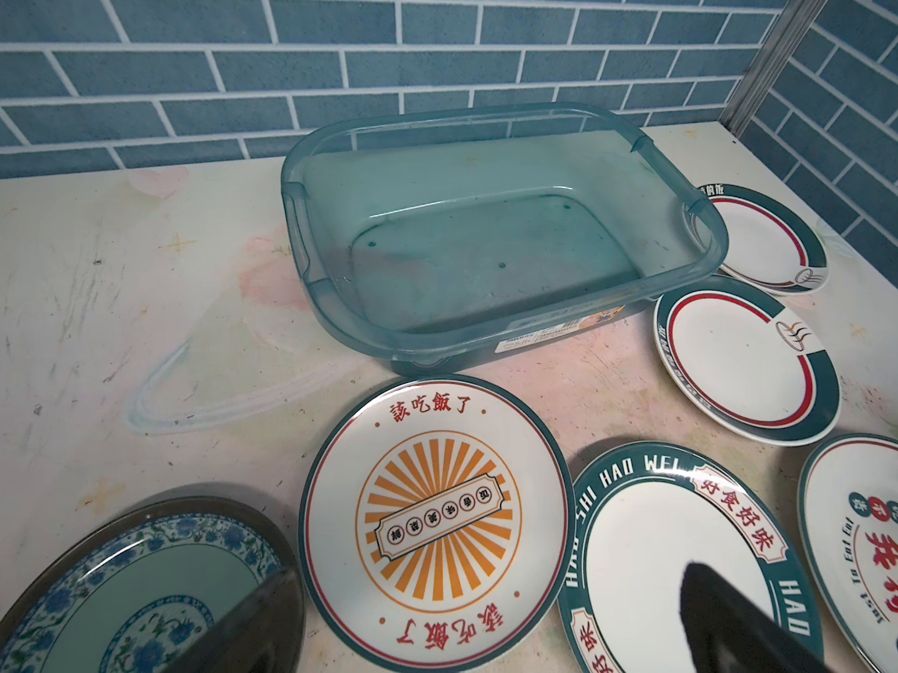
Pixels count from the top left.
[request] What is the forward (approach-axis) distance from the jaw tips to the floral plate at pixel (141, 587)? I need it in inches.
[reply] 3.3 in forward.
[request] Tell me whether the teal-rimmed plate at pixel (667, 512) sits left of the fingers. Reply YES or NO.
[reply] NO
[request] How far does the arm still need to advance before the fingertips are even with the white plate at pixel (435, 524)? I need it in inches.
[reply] 5.0 in.
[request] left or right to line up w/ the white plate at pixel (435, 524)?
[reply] The white plate at pixel (435, 524)? left.
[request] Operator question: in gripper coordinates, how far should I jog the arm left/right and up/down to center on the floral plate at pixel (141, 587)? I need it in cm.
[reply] The alignment correction needed for the floral plate at pixel (141, 587) in the gripper frame is 20.9 cm to the left and 13.4 cm down.
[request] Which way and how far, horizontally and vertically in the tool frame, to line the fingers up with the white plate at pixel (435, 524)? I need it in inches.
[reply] Aligning the claw with the white plate at pixel (435, 524) in the gripper frame takes 1.5 in to the left and 5.3 in down.
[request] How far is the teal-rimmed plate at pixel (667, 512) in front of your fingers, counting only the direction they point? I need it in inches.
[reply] 6.0 in.
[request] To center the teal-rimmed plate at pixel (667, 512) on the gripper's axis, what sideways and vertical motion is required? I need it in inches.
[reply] You'd move 5.3 in to the right and 5.9 in down.
